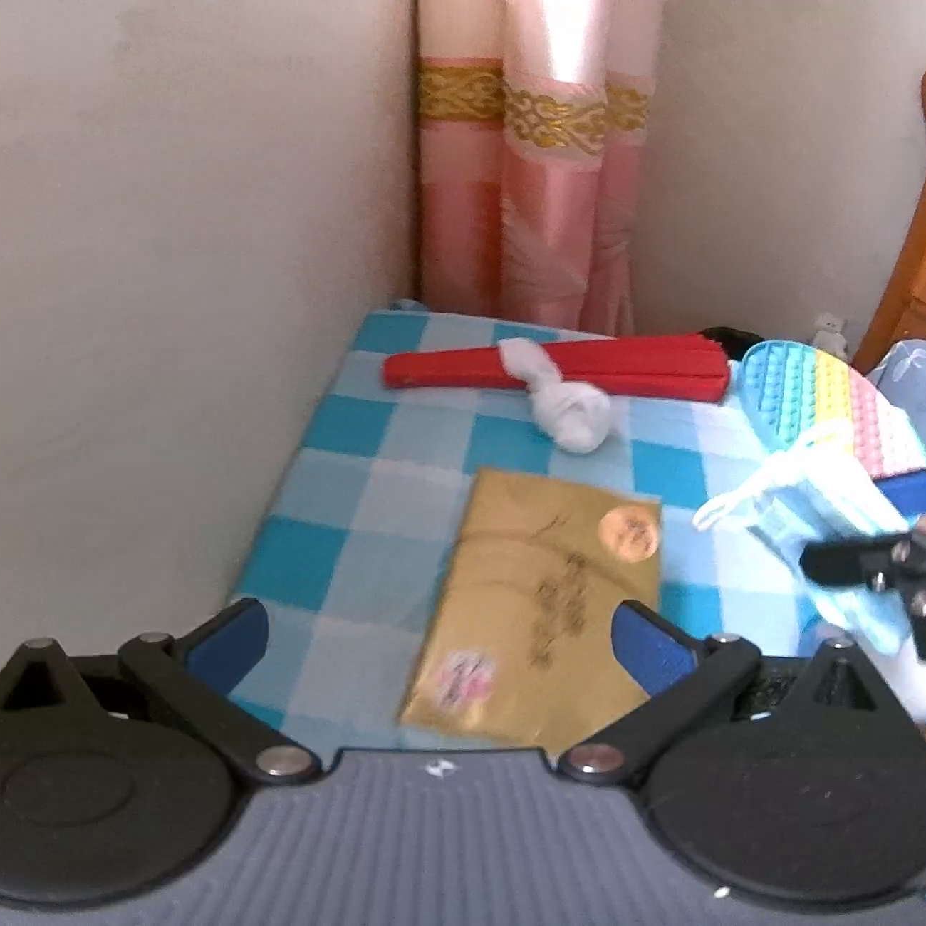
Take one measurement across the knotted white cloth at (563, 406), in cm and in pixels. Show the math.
Physical size ≈ 9.0 cm
Edges: (500, 359), (606, 438)
Apparent size = √((606 - 500)² + (438 - 359)²) = 132 px
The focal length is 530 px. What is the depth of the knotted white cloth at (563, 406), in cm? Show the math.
Depth = focal length · physical size / apparent size = 530 · 9.0 / 132 = 36.1 cm
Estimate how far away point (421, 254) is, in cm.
56.4
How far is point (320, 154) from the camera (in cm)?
28.5
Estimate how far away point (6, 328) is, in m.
0.107
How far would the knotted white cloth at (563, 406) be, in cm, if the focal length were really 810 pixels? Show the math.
Depth = focal length · physical size / apparent size = 810 · 9.0 / 132 = 55.2 cm
